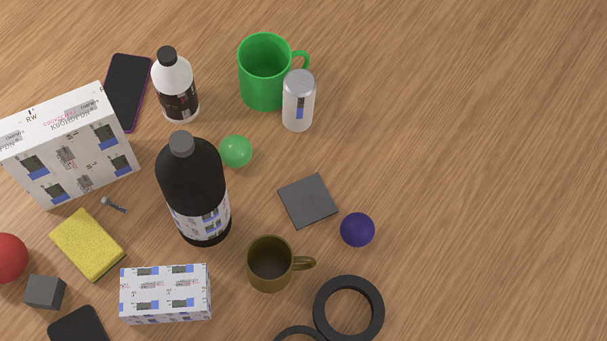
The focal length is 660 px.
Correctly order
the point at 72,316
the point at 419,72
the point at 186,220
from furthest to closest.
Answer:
the point at 419,72
the point at 72,316
the point at 186,220

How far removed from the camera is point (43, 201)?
1035 mm

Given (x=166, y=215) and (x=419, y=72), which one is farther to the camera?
(x=419, y=72)

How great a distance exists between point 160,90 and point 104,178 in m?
0.17

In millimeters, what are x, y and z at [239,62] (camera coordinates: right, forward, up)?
(-104, 1062, 175)

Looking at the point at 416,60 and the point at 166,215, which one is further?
the point at 416,60

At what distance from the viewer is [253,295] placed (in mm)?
1032

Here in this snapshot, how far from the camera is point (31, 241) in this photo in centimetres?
104.8

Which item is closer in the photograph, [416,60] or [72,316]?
[72,316]

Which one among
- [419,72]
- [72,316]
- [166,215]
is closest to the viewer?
[72,316]

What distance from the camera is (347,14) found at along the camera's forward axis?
4.087 feet

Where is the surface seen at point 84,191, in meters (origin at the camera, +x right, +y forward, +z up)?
(-0.359, 1.074, -0.035)

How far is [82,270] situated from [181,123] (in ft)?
0.98

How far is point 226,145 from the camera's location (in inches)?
42.14

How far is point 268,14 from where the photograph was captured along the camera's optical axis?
4.059ft

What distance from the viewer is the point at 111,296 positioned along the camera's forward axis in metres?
1.02

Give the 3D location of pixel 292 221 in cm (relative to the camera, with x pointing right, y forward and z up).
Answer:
(-1.8, 107.7, -8.4)

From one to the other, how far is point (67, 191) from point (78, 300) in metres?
0.17

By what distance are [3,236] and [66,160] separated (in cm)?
15.6

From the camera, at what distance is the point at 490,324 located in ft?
3.38

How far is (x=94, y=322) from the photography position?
1.00 metres

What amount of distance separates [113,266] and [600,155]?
852 millimetres

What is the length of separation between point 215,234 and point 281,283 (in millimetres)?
128
